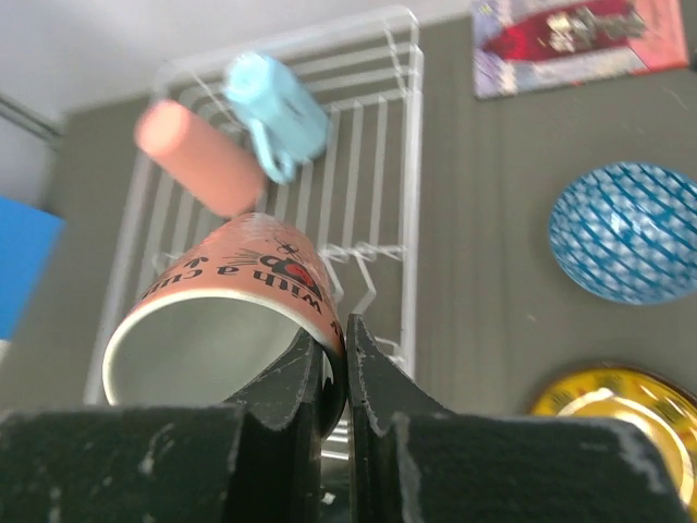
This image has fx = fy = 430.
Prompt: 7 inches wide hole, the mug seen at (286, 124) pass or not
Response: Yes.

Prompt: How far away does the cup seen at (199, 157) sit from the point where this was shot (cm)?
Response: 44.0

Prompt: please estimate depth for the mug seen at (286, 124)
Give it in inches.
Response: 17.9

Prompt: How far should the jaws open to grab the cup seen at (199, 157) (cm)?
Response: 7.0

